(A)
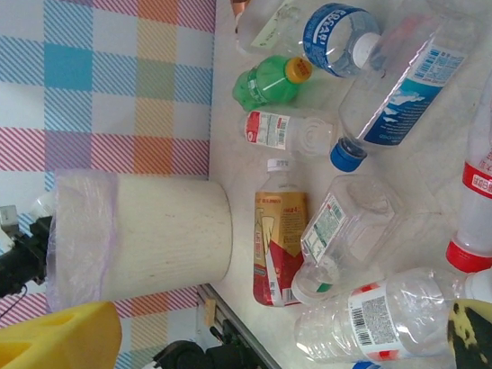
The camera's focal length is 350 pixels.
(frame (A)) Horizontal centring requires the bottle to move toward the left.
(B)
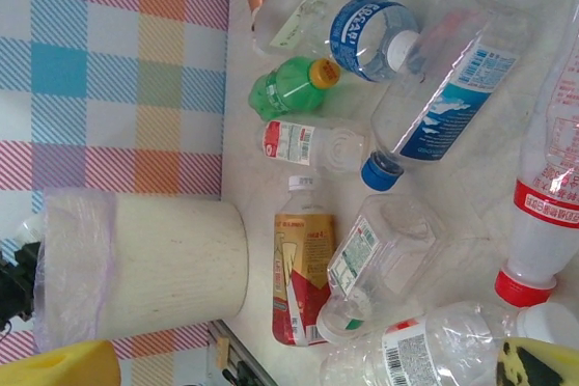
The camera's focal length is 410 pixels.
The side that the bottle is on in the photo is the right.
